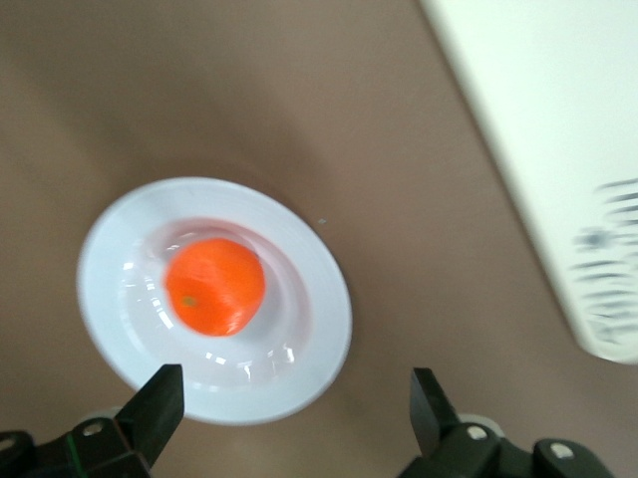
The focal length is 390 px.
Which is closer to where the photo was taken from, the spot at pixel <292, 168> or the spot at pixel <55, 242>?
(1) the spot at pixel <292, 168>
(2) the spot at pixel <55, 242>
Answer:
1
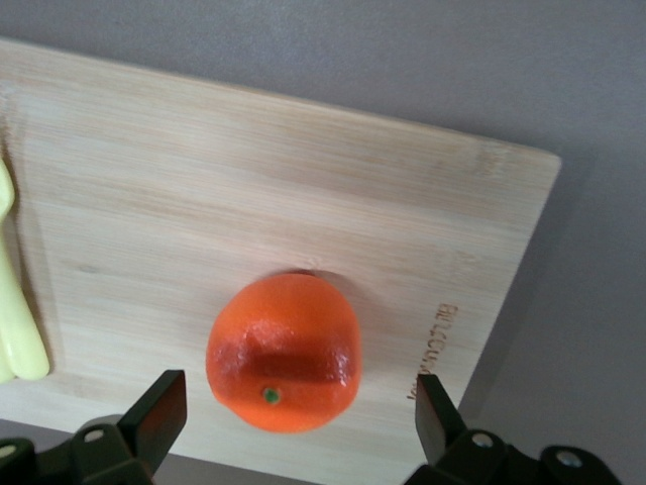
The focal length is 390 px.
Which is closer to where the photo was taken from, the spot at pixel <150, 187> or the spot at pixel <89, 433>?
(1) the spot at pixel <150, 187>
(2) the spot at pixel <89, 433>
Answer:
2
